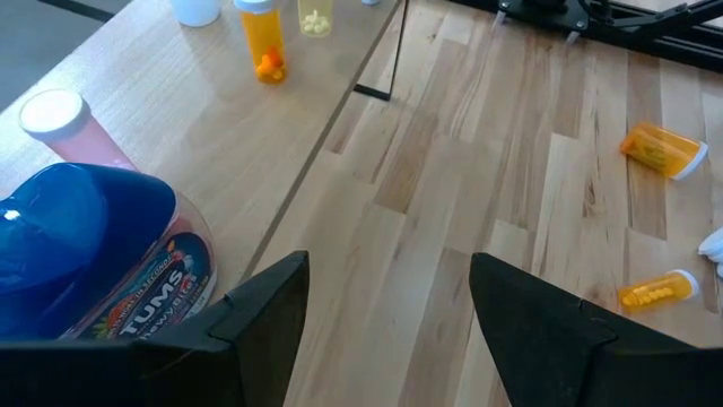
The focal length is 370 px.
Does the width of the orange white-capped bottle at pixel <671, 153> exceed 0.02 m?
A: No
B: Yes
Answer:
B
Pick right or left: which way should the orange white-capped bottle at pixel <671, 153> move to be centred horizontally in this photo?
A: right
B: left
Answer:
B
Which direction, right or left, gets the orange white-capped bottle at pixel <671, 153> over to the blue-lidded bottle at pixel <109, 265>?
A: right
B: left
Answer:
B
For a robot that picked up the orange white-capped bottle at pixel <671, 153>, which way would it carry it to reach the orange pill bottle at pixel <275, 63>, left or right in the frame?
A: left
B: right
Answer:
A
The orange white-capped bottle at pixel <671, 153> is where the orange pill bottle at pixel <275, 63> needs to go. Does it have to move closer to the camera or farther from the camera?
A: farther
B: closer
Answer:
A
relative to the camera, is the orange white-capped bottle at pixel <671, 153> farther or closer than the blue-lidded bottle at pixel <109, 265>?
A: farther
B: closer
Answer:
A
